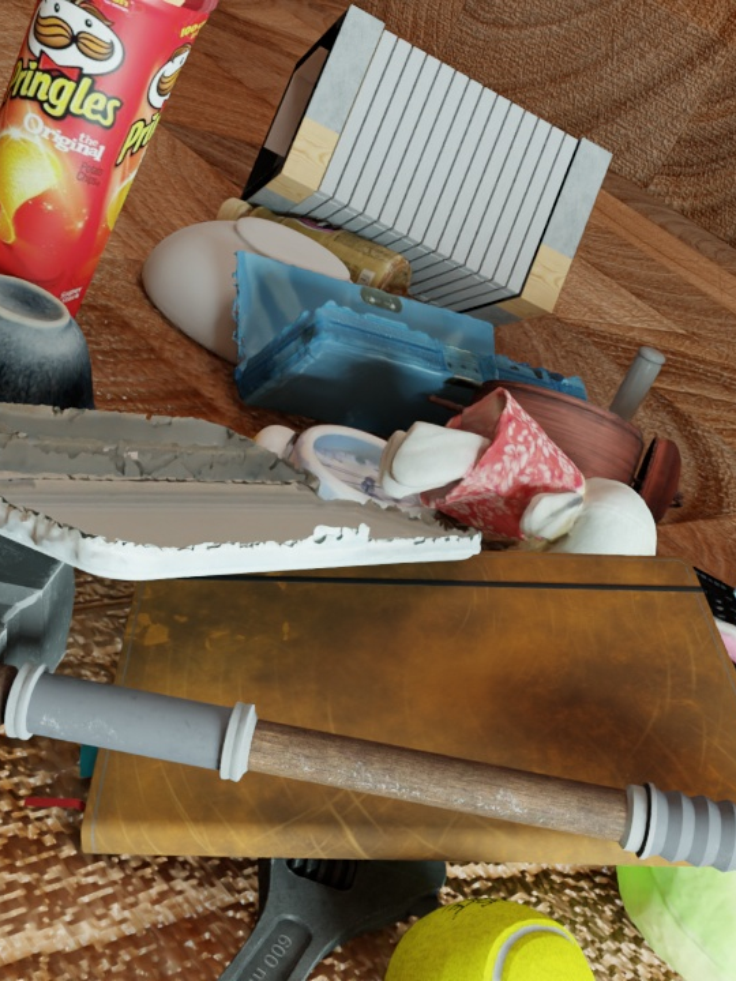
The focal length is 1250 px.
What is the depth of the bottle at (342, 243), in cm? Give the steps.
Edge pixels: (225, 200), (410, 286)
Real size ≈ 16.3 cm
Size in pixels = sqrt((410 - 225)^2 + (286 - 200)^2) = 204 px
Distance = focal length * real size / size in pixels = 1250 * 16.3 / 204 = 99.9 cm
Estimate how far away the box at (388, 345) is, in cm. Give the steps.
Edge pixels: (235, 298), (586, 397)
Real size ≈ 23.5 cm
Size in pixels = sqrt((586 - 235)^2 + (397 - 298)^2) = 365 px
Distance = focal length * real size / size in pixels = 1250 * 23.5 / 365 = 80.5 cm
